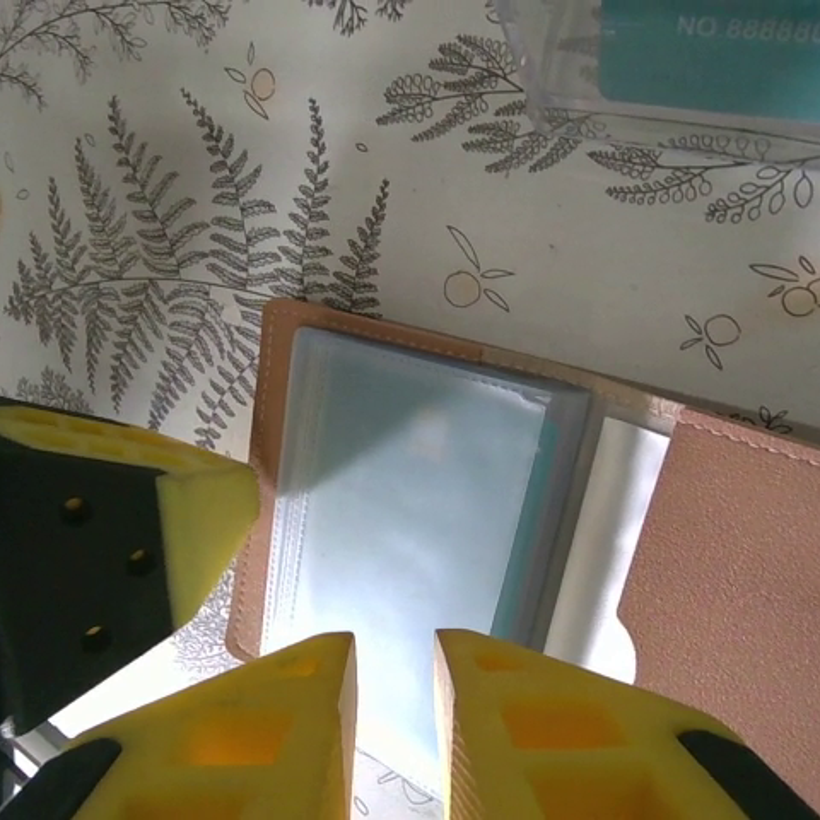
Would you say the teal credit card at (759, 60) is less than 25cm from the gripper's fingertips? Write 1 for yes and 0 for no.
1
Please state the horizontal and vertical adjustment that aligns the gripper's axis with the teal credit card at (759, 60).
right: 5.9cm / up: 7.8cm
